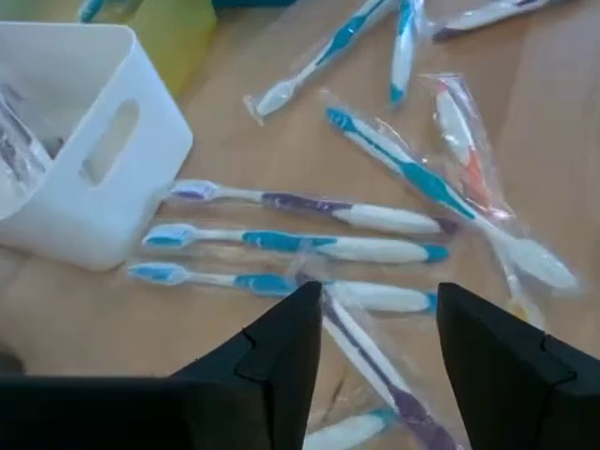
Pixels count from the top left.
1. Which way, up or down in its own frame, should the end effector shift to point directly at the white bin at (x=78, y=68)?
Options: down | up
up
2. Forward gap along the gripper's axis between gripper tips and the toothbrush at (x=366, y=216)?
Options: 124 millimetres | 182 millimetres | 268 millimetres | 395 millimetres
124 millimetres
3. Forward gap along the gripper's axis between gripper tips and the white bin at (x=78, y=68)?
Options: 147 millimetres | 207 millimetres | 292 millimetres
207 millimetres
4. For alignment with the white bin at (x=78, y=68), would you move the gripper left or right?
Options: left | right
left
